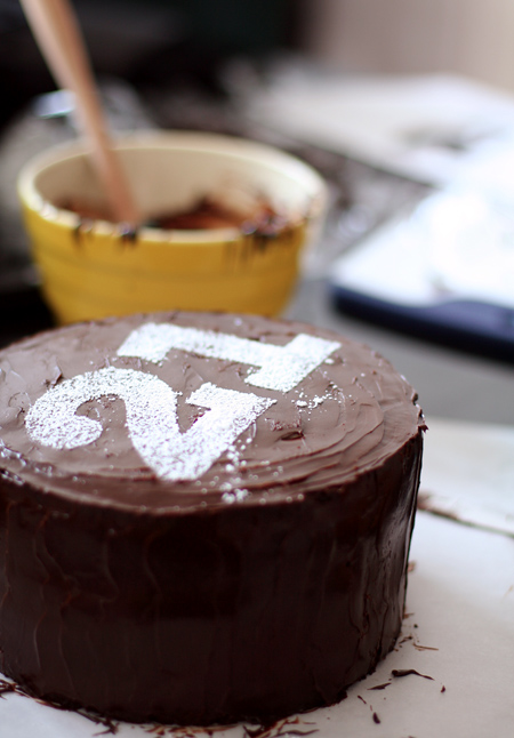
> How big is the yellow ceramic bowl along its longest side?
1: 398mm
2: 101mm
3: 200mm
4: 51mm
3
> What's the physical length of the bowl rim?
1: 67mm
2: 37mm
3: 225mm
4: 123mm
3
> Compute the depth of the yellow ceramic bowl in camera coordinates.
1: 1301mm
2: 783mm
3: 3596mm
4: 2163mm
2
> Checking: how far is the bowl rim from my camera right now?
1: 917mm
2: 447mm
1
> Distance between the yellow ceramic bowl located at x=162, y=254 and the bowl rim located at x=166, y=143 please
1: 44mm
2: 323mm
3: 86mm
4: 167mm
4
